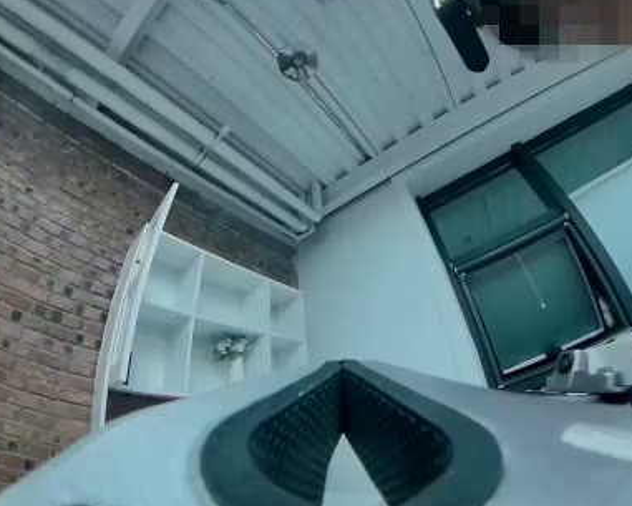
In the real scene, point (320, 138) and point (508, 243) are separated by 1.54 meters, point to point.
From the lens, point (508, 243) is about 1.42 meters away.
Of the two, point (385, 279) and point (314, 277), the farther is point (314, 277).
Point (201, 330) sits 1.13 meters from the camera.
